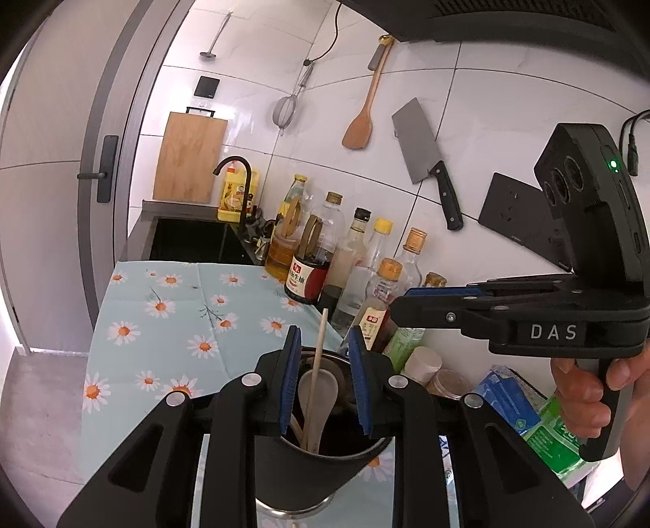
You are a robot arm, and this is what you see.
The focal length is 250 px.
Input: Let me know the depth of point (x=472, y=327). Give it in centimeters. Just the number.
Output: 10.0
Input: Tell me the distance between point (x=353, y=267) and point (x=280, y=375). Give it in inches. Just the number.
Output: 16.3
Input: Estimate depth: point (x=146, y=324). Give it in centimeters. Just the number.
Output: 34.1
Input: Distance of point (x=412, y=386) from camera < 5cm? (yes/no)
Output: No.
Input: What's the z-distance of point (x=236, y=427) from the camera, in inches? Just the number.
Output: 2.2
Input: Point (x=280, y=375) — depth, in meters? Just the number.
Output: 0.083
